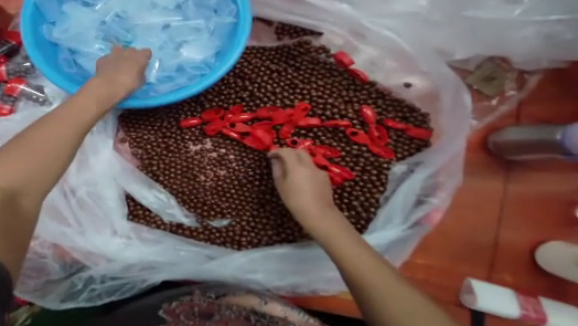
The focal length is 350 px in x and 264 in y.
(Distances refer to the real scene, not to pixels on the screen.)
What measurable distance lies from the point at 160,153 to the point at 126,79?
195mm

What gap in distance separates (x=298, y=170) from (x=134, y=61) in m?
0.289

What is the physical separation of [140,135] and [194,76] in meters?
0.158

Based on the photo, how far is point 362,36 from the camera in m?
0.577

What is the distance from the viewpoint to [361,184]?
0.597 m

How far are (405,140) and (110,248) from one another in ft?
1.620

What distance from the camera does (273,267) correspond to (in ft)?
1.750

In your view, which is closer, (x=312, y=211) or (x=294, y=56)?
(x=312, y=211)

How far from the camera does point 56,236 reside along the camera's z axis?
467mm

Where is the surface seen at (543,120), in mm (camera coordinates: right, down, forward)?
(405, -106, 762)

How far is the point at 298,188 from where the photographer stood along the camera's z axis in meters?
0.484

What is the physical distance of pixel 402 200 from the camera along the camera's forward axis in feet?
1.960

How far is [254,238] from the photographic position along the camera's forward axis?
563 mm

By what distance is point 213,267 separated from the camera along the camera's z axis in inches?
20.20

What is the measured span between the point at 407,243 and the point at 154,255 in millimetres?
362

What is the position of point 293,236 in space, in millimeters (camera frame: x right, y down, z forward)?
(0, 142, 581)

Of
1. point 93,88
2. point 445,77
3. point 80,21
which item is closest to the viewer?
point 93,88

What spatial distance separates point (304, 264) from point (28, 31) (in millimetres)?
595

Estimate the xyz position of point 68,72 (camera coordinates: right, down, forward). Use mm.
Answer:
(-314, -171, 424)

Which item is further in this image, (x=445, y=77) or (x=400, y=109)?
(x=400, y=109)

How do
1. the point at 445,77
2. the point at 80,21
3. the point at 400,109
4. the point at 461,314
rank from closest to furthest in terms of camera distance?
the point at 80,21 < the point at 445,77 < the point at 400,109 < the point at 461,314

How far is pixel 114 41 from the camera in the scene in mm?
471
